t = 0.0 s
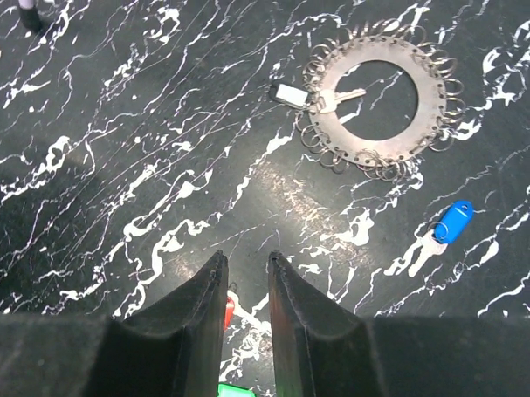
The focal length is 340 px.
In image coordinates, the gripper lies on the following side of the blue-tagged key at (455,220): left.
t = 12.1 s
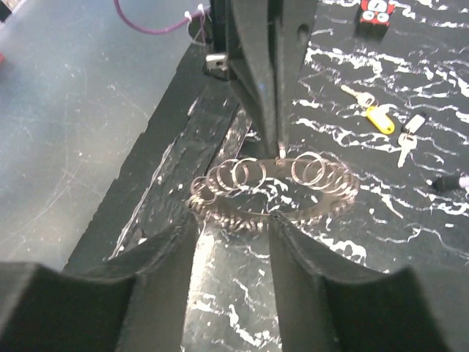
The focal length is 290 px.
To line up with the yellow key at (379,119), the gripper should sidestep right.
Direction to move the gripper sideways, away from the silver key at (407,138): left.
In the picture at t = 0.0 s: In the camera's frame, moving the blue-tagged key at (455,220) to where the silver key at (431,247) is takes 2 cm left, 3 cm down and 1 cm forward.
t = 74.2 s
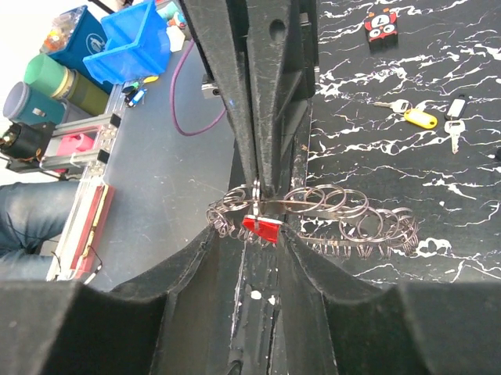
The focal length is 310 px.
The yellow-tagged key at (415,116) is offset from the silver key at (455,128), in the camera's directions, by 4 cm left, 2 cm up and 3 cm forward.
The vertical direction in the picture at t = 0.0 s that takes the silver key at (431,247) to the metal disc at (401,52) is up.
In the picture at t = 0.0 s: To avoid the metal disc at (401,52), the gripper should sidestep left.
